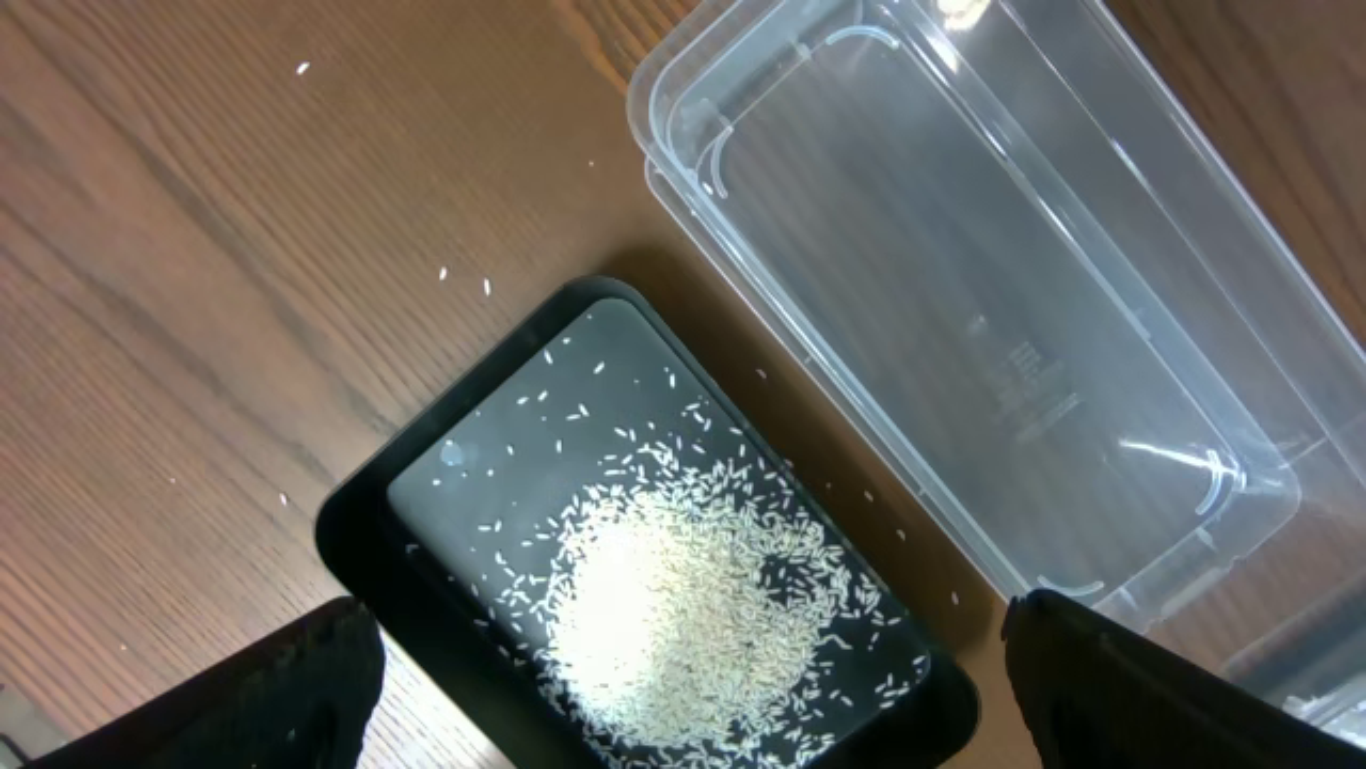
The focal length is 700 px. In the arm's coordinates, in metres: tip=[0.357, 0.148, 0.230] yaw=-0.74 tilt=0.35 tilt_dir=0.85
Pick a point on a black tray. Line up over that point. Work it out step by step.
Black tray: pixel (410, 579)
Spot straight below the gripper: (689, 402)
Error right in the picture ≈ -0.138 m
Error up in the picture ≈ -0.091 m
Picture right, in the arm's axes = (cos(yaw), sin(yaw)) = (cos(-0.74), sin(-0.74)) = (0.738, -0.674)
Picture up, in the arm's axes = (-sin(yaw), cos(yaw)) = (0.674, 0.738)
Move = error right × picture right + error up × picture up = -0.138 × (0.738, -0.674) + (-0.091) × (0.674, 0.738) = (-0.163, 0.026) m
New position = tip + move = (0.357, 0.148) + (-0.163, 0.026) = (0.194, 0.174) m
Distance to move = √((-0.163)² + 0.026²) = 0.165 m
Already lined up (within 0.02 m)? 0.165 ≥ 0.02, so no
